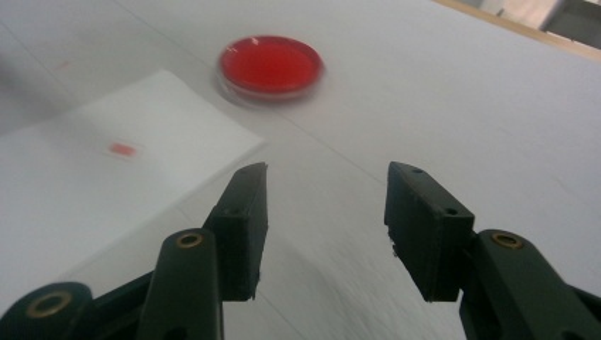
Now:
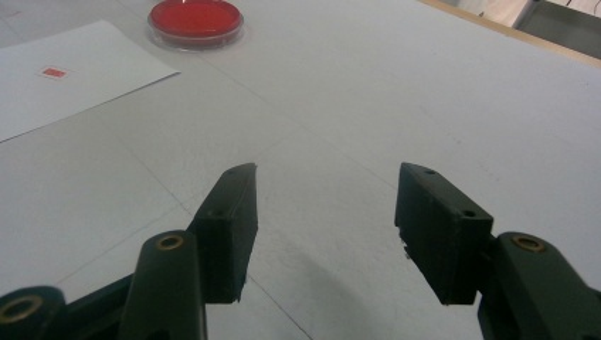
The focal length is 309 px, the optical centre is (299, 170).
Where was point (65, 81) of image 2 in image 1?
[137, 161]
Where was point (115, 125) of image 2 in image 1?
hidden
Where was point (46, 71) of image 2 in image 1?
[112, 148]
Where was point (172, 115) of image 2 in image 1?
[272, 208]
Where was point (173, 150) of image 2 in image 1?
[288, 265]
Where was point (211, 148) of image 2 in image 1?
[332, 258]
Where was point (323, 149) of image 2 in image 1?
hidden
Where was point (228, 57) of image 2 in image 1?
[313, 115]
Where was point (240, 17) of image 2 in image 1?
[322, 67]
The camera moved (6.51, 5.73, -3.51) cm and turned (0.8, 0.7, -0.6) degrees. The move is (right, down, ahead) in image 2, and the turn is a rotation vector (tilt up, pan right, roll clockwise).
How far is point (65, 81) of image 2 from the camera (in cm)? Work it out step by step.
Same point in image 1: (137, 161)
Lens distortion: small
Corrected for the turn = (137, 161) rotated by (-0.8, -0.7, 0.6) degrees = (132, 164)
Shift in y = 164 − 81 = 83 px
Pixels from centre = 164 − 170 = -6 px
Depth = (focal length × move down − pixels from centre × move ahead) / shift = (309 × 5.73 − (-6) × (-3.51)) / 83 = (1770.57 − 21.06) / 83 = 1749.51 / 83 = 21.1 cm
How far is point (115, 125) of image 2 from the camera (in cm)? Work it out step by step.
Same point in image 1: hidden, so can't triangulate
Depth ≈ 18.5 cm
